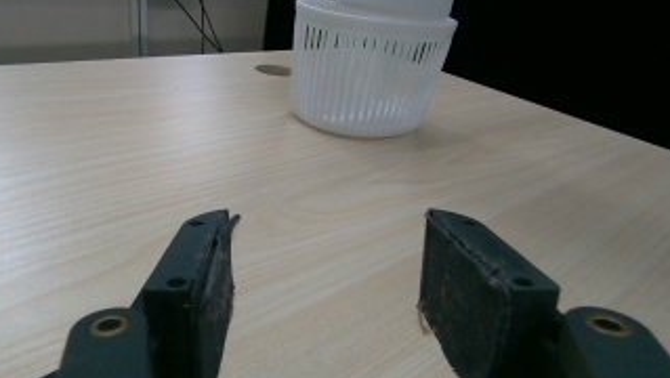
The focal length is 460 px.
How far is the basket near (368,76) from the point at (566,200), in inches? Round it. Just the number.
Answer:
7
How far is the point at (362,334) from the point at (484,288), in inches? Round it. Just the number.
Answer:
5
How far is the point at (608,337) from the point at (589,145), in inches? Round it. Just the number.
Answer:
19
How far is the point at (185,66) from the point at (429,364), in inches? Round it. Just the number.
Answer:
17
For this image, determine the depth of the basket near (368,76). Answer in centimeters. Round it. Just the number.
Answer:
36
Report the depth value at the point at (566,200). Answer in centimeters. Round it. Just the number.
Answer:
36
